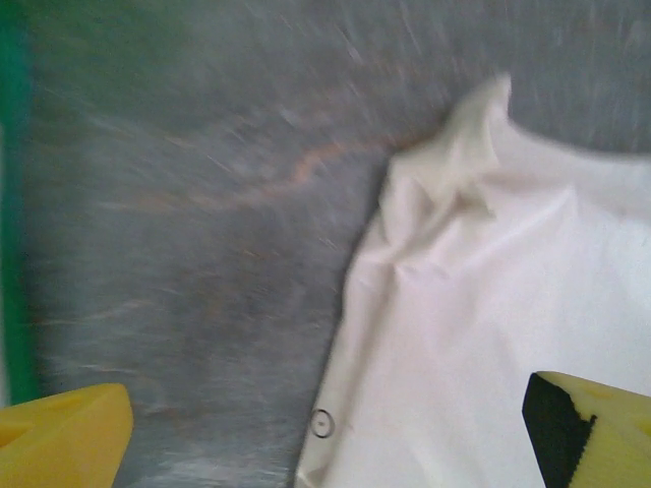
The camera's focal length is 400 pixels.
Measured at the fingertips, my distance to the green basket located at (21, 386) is 16 centimetres.
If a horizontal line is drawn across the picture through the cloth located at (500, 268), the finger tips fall below it.
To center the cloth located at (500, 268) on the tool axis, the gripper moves 10 centimetres right and 4 centimetres down.
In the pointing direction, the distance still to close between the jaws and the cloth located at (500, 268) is 13 centimetres.
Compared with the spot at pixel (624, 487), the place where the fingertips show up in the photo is higher.
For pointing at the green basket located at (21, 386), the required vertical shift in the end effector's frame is down.
